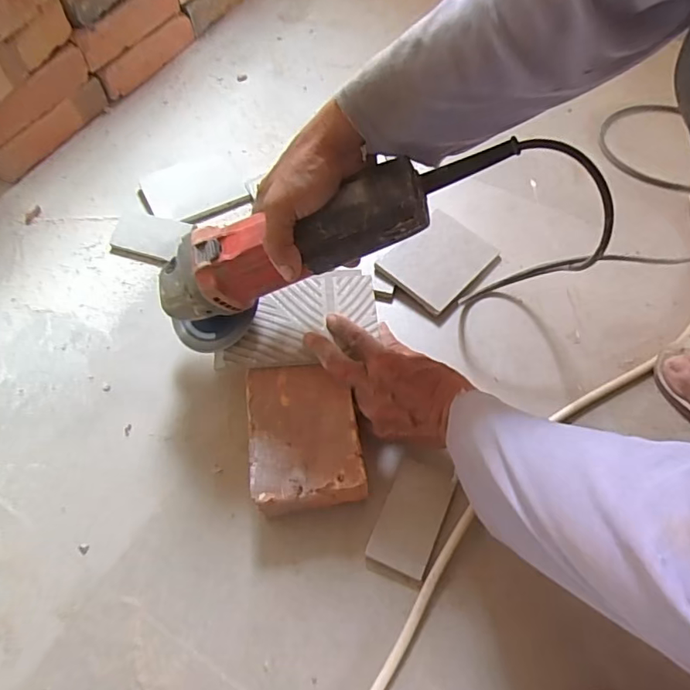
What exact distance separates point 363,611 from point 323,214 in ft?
1.042

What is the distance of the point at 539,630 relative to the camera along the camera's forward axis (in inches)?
16.36

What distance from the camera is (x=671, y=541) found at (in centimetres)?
19.9

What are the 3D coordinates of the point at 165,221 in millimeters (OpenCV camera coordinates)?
(-208, -143, 608)

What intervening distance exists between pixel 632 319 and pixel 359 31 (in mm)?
605

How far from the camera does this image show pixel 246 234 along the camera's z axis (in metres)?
0.403

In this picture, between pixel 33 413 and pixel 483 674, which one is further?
pixel 33 413

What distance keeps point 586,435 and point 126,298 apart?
1.595 ft

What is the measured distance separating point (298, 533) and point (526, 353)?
0.289 m

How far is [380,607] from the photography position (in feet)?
1.407

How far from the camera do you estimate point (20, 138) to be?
0.654 metres

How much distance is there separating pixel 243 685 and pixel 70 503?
21.6 cm

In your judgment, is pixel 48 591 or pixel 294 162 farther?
pixel 48 591

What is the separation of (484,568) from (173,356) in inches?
14.09

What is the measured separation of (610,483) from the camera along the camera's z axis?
24.0 centimetres

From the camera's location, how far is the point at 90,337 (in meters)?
0.557

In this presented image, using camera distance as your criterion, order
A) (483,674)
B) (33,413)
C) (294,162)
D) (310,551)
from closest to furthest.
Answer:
(294,162), (483,674), (310,551), (33,413)

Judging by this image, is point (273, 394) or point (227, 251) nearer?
point (227, 251)

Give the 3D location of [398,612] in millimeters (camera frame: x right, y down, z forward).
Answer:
(44, 217, 425)

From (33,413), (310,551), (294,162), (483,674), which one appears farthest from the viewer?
(33,413)

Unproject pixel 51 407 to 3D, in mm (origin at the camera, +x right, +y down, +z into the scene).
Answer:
(-288, 61, 514)

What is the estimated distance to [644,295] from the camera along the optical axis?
22.50 inches

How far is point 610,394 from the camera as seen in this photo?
20.11 inches
